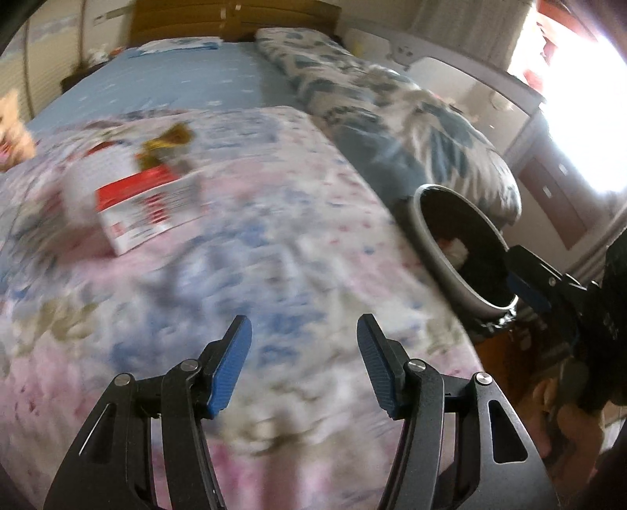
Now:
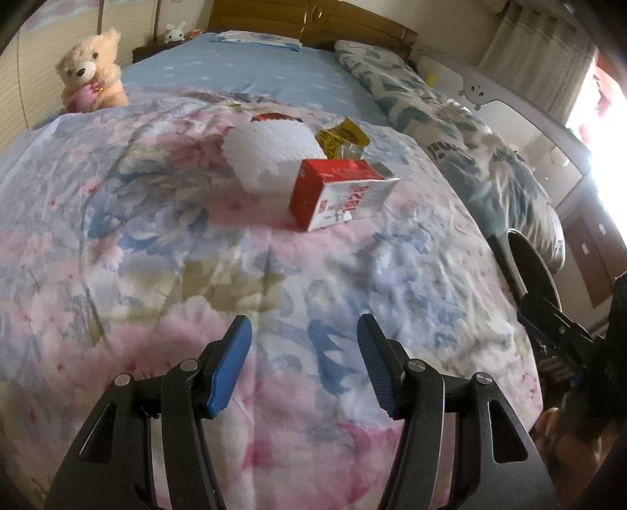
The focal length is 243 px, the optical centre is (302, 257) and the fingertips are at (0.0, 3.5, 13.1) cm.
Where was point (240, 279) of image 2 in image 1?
[70, 313]
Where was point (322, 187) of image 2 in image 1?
[102, 214]
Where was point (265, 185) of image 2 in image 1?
[87, 218]
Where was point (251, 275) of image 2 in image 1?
[76, 308]
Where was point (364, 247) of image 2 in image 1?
[175, 258]
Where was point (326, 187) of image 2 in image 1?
[105, 213]
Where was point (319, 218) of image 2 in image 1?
[125, 240]
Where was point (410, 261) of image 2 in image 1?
[234, 261]
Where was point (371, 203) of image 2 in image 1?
[186, 205]
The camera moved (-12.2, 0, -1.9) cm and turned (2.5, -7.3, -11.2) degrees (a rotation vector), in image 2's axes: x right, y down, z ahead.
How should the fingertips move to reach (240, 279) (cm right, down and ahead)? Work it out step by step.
In image 1: (70, 313)
Lens distortion: too large to triangulate
Depth ≈ 15.2 cm
Right of the camera = (x - centre x) · depth / focal length = (240 - 302) · 15.2 / 243 = -3.9 cm
Down from the camera = (y - centre y) · depth / focal length = (279 - 257) · 15.2 / 243 = 1.4 cm
From the fingertips = (right, down, depth) - fingertips = (-3.9, 1.4, 15.2) - (0.0, 3.5, 13.1) = (-3.9, -2.1, 2.1) cm
Is that point where the fingertips would close? no
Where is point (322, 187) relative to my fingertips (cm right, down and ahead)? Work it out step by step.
In image 1: (102, 214)
Lens distortion: too large to triangulate
Depth ≈ 15.5 cm
Right of the camera ≈ 1.3 cm
Down from the camera ≈ -4.7 cm
From the fingertips = (right, down, depth) - fingertips = (1.3, -4.7, 15.5) - (0.0, 3.5, 13.1) = (1.3, -8.2, 2.4) cm
Is that point where the fingertips would close? no
